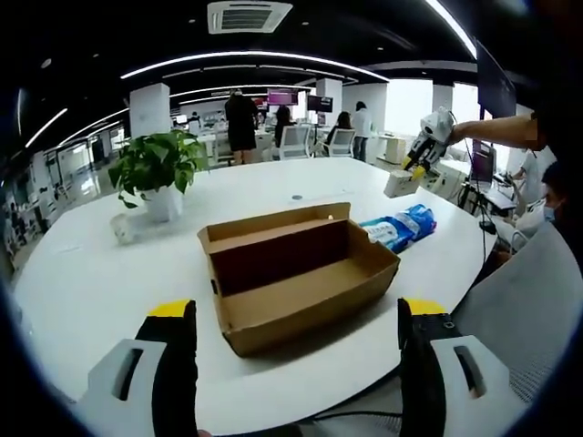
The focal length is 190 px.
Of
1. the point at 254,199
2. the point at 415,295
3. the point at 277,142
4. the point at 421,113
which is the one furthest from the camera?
the point at 421,113

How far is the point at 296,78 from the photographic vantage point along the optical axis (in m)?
5.742

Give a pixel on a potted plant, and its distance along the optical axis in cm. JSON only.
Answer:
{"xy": [158, 174], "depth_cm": 43.2}

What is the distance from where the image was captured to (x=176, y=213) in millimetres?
566

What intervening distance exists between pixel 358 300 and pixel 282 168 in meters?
0.891

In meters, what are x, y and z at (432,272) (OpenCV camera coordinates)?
(0.322, 0.134, 0.368)

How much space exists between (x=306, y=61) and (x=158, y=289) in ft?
19.920

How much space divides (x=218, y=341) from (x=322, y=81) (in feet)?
23.812

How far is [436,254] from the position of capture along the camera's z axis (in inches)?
16.62

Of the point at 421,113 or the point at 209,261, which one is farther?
the point at 421,113

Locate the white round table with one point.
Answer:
[100,282]

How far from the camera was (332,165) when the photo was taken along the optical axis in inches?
45.58

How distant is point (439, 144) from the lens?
350 mm

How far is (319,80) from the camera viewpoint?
5.612 metres

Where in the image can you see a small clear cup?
[122, 228]

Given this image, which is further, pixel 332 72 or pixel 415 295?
pixel 332 72

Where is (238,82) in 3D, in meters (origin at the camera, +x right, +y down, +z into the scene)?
(-2.060, -4.607, 5.181)

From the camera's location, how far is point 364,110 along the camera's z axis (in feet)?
11.028

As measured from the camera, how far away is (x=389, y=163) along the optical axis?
14.641ft

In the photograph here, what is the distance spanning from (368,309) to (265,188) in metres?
0.629

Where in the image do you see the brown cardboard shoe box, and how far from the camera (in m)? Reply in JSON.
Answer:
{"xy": [301, 273], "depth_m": 0.381}
